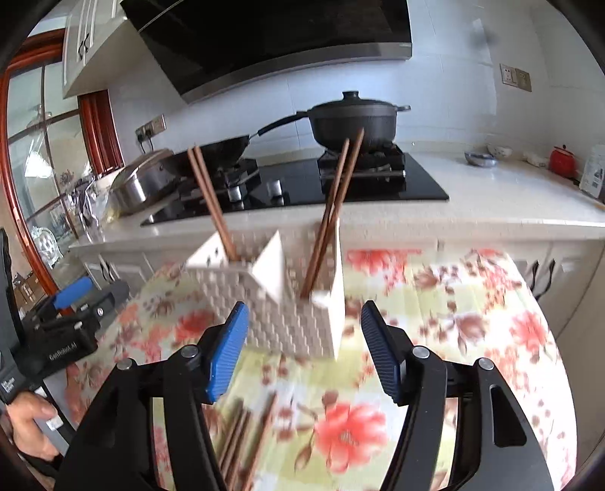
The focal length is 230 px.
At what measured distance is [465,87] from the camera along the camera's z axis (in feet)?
1.840

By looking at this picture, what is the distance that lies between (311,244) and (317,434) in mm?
210

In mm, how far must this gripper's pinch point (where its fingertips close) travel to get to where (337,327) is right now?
141

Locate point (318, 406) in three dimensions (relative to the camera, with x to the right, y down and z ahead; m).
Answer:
(0.015, 0.169, 0.212)

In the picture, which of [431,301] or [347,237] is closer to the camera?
[431,301]

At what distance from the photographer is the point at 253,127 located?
0.868 metres

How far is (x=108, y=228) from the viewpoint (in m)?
0.739

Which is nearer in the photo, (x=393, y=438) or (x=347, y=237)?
(x=393, y=438)

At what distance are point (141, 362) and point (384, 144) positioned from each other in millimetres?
673

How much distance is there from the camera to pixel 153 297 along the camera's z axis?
1.422 ft

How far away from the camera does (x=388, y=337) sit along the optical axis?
0.287ft

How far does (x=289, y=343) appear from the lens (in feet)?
0.833

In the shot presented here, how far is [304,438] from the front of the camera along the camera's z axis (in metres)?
0.180

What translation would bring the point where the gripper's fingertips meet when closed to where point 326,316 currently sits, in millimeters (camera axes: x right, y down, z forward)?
(20, 25, 80)

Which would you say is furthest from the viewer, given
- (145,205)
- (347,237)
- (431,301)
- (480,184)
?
(145,205)

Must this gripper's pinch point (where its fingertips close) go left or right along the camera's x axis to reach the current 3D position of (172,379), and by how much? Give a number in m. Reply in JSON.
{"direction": "left", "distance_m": 0.046}

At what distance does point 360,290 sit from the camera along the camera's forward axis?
1.166 ft

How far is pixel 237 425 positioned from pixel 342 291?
0.205m

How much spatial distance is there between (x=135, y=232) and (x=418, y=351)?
73.0cm

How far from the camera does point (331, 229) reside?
236 mm

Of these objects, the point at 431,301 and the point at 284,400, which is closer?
the point at 284,400

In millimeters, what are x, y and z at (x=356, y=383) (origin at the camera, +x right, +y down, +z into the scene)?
(59, 150, 227)

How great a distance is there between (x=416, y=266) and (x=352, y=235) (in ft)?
0.431

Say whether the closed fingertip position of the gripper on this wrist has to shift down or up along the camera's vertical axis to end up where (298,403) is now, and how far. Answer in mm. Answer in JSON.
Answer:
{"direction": "down", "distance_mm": 134}

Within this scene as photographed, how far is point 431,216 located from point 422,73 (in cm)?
69.6

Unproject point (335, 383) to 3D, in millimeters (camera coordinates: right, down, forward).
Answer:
(35, 152, 233)

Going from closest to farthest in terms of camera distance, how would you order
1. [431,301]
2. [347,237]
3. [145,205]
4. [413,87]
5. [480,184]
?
[431,301] → [347,237] → [480,184] → [413,87] → [145,205]
